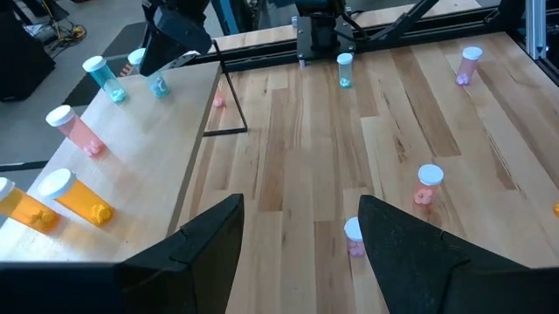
Input: With left and right reversed by mistake, which of the pink medicine bottle at (430, 174) or the orange white-capped medicine bottle at (61, 187) would be picked as 'the one on the left'?
Output: the pink medicine bottle
Input: Which piece, right or left, would the orange white-capped medicine bottle at (61, 187) land in if the picture were sliced top to bottom at a point between the pink medicine bottle at (430, 174) and the orange white-capped medicine bottle at (61, 187)?
Output: left
Input: First claim: the orange white-capped medicine bottle at (61, 187) is nearer the camera than the pink medicine bottle at (430, 174). Second claim: the pink medicine bottle at (430, 174) is nearer the camera than the orange white-capped medicine bottle at (61, 187). Which is true, the second claim or the first claim?
Output: the first claim
